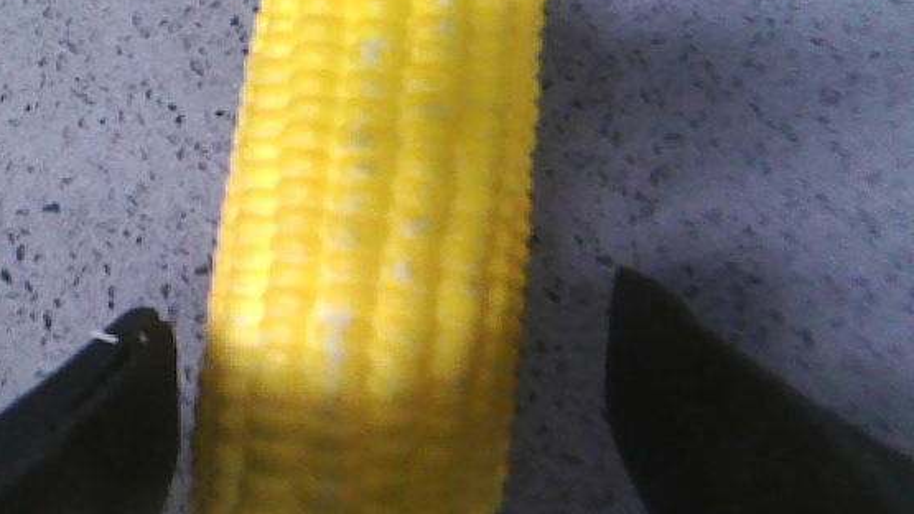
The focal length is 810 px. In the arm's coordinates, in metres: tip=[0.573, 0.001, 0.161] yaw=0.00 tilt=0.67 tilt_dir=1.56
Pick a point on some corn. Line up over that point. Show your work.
Corn: at (366, 302)
Where the gripper would land: (402, 361)
Error right in the picture ≈ -0.005 m
Error up in the picture ≈ 0.007 m
Picture right, in the arm's axes = (cos(yaw), sin(yaw)) = (cos(0.00), sin(0.00)) = (1.000, 0.000)
Picture up, in the arm's axes = (-sin(yaw), cos(yaw)) = (0.000, 1.000)
Move = error right * picture right + error up * picture up = -0.005 * (1.000, 0.000) + 0.007 * (0.000, 1.000) = (-0.005, 0.007) m
Goal = tip + move = (0.573, 0.001) + (-0.005, 0.007) = (0.568, 0.008) m
Length of the move = sqrt((-0.005)^2 + 0.007^2) = 0.009 m
Lined up before the move (within 0.02 m)? 0.009 < 0.02, so yes
